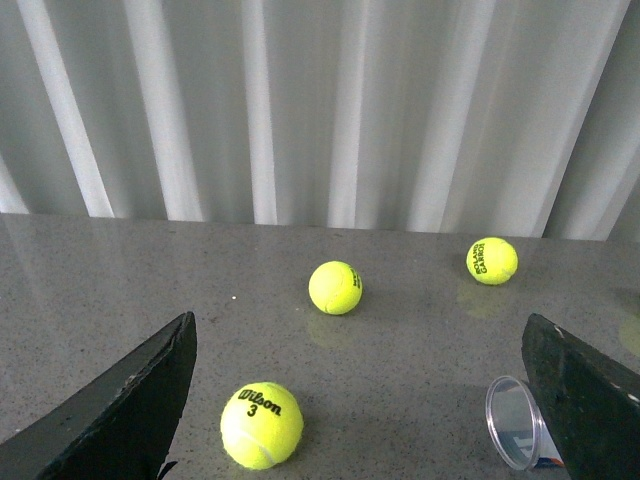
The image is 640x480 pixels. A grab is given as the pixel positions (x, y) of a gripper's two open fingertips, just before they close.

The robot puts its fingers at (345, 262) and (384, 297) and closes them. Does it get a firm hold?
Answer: No

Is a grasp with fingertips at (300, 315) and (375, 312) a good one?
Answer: No

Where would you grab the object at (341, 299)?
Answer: [[300, 288], [369, 289]]

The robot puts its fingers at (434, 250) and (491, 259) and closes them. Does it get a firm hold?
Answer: No

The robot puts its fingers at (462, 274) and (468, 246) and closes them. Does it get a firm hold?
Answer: No

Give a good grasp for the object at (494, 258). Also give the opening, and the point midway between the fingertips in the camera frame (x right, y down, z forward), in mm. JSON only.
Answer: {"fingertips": [[462, 261], [520, 263]], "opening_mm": 88, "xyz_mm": [250, 24, 577]}

